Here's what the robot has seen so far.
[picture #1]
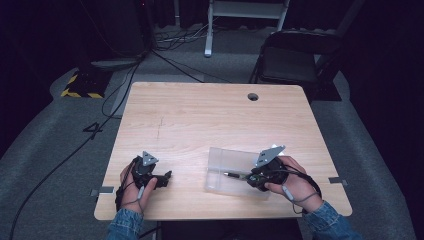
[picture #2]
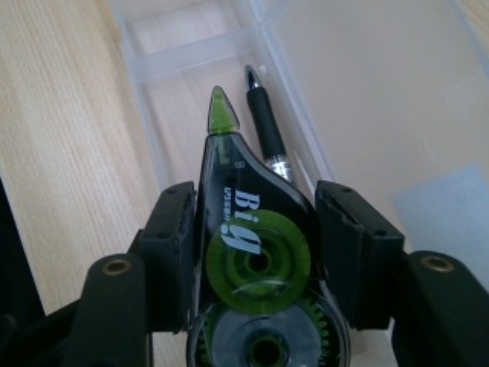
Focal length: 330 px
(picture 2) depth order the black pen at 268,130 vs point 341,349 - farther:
The black pen at 268,130.
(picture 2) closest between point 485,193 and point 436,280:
Point 436,280.
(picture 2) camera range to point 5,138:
169 mm.
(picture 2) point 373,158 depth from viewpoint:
177 mm.
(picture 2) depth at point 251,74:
182 mm.
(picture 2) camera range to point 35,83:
178 mm.
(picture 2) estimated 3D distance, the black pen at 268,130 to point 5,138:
140 mm.
